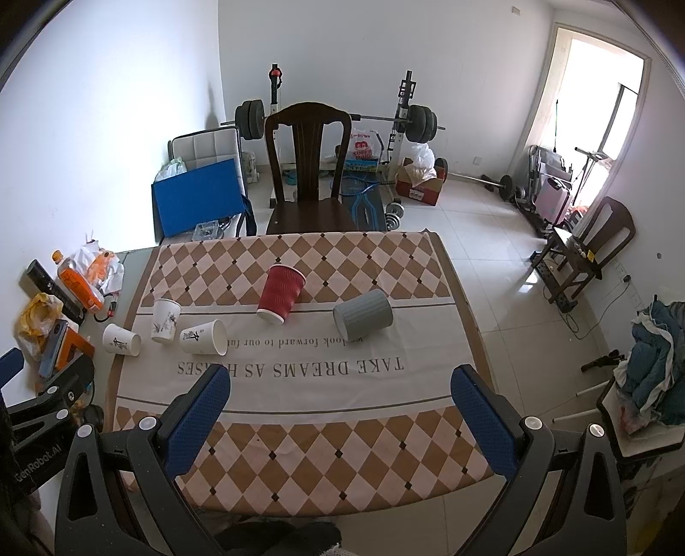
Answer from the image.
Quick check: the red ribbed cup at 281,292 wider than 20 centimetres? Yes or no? no
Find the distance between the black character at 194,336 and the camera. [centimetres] 47.1
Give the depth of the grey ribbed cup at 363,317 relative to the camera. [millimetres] 510
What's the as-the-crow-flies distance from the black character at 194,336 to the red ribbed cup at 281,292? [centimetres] 20.8
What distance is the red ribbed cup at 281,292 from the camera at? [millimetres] 547
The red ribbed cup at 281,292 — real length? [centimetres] 12.5
